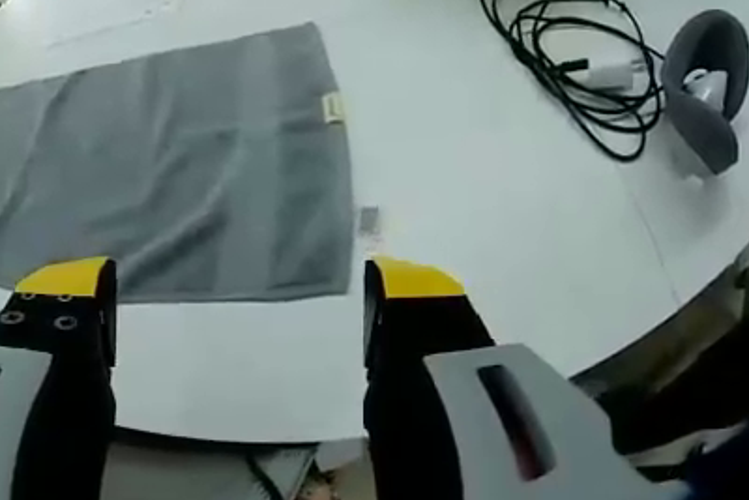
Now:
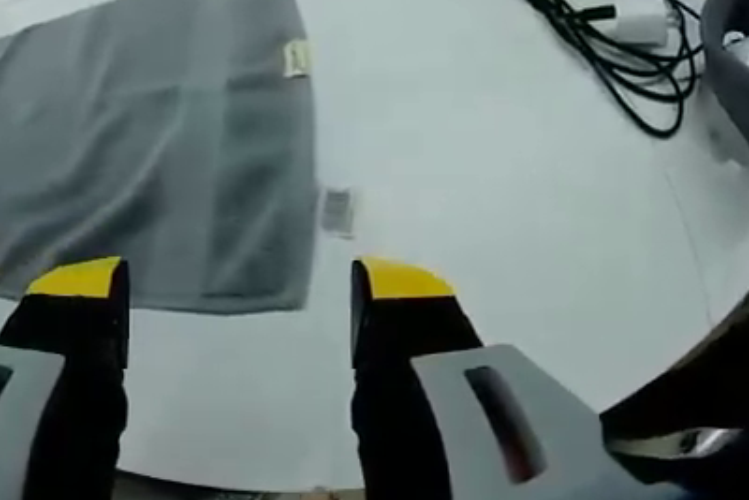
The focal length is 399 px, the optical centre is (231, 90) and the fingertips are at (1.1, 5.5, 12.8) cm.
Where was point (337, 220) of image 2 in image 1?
[370, 228]
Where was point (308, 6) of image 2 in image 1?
[337, 63]
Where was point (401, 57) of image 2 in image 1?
[416, 106]
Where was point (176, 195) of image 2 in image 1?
[240, 215]
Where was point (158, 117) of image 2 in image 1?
[219, 153]
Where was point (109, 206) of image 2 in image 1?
[180, 224]
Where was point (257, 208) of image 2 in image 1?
[308, 222]
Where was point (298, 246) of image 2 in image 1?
[342, 248]
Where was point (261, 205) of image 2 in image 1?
[311, 219]
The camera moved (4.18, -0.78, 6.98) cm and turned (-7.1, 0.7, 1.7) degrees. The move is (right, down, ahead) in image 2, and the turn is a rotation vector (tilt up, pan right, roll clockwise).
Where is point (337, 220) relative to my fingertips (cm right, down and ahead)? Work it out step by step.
In image 1: (370, 228)
Lens distortion: too large to triangulate
Depth ≈ 20.7 cm
Right of the camera ≈ 5.9 cm
Down from the camera ≈ 7.2 cm
Offset = (right, down, depth) − fingertips = (5.9, 7.2, 20.7) − (1.1, 5.5, 12.8) = (4.8, 1.7, 7.9) cm
Between the fingers? no
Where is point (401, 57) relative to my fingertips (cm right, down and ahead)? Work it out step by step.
In image 1: (416, 106)
Lens distortion: small
Corrected for the turn = (416, 106) rotated by (7.1, -0.7, -1.7) degrees = (410, 51)
Disparity in x = 410 − 401 = 9 px, too small to triangulate
Depth ≈ 27.1 cm
Right of the camera ≈ 12.4 cm
Down from the camera ≈ -2.4 cm
Offset = (right, down, depth) − fingertips = (12.4, -2.4, 27.1) − (1.1, 5.5, 12.8) = (11.3, -7.9, 14.3) cm
Between the fingers? no
